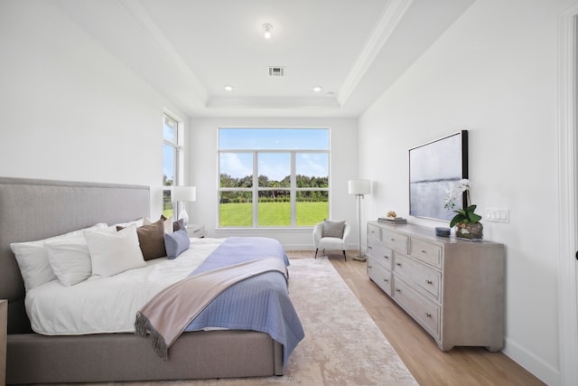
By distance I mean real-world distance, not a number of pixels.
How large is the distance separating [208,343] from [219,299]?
0.30 m

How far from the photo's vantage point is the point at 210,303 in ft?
5.58

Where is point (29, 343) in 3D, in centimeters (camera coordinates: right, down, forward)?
(-169, 97, 165)

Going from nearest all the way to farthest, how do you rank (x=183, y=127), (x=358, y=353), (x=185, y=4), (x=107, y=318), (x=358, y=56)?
(x=107, y=318), (x=358, y=353), (x=185, y=4), (x=358, y=56), (x=183, y=127)

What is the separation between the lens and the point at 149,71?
11.4 feet

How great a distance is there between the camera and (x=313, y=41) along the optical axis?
10.1ft

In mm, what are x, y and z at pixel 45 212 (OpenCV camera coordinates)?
(-1945, 159, 2033)

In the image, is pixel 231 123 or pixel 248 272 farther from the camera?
pixel 231 123

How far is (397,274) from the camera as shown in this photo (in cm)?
277

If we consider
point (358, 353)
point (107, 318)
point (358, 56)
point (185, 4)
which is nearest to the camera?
point (107, 318)

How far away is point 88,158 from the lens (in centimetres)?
266

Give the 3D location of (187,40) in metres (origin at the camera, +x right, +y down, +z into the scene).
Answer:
(-1.22, -1.83, 3.05)

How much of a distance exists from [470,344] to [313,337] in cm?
123

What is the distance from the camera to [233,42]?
3117 millimetres

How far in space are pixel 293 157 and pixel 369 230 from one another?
2698mm

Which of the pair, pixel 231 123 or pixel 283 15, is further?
pixel 231 123

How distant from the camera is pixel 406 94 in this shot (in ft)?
11.3

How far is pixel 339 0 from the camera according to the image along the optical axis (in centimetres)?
242

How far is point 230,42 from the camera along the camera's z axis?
3100 millimetres

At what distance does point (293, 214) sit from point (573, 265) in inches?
179

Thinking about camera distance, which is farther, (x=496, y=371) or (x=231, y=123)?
(x=231, y=123)

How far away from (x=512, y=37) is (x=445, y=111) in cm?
82

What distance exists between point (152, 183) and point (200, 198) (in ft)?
5.32
